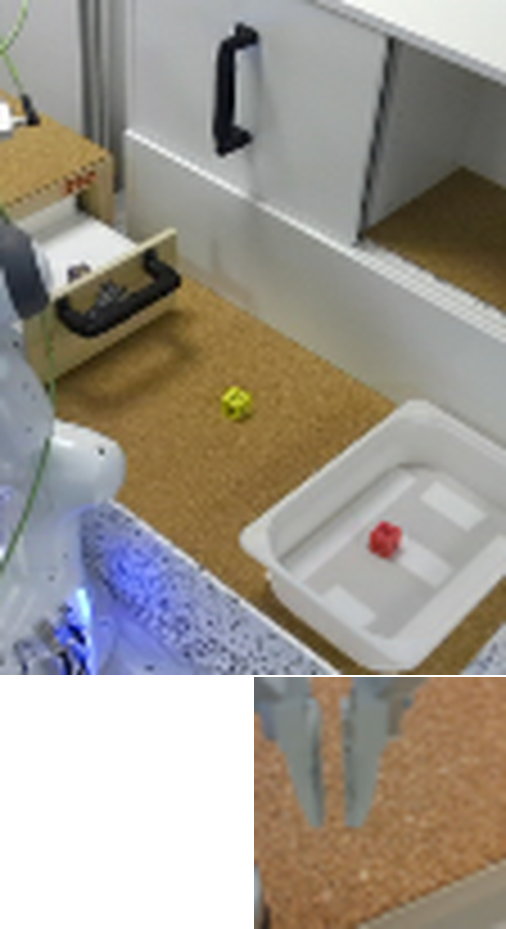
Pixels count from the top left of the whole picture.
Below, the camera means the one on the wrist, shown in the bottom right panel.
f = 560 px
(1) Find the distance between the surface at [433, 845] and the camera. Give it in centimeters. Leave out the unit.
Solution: 31.6
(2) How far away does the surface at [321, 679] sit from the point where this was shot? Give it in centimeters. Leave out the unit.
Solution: 38.9
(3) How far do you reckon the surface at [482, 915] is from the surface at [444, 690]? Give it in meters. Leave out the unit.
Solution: 0.163
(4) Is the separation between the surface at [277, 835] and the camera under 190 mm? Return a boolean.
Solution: False
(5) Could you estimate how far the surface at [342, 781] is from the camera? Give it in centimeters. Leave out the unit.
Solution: 33.6
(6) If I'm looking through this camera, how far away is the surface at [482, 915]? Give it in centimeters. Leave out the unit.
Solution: 41.1
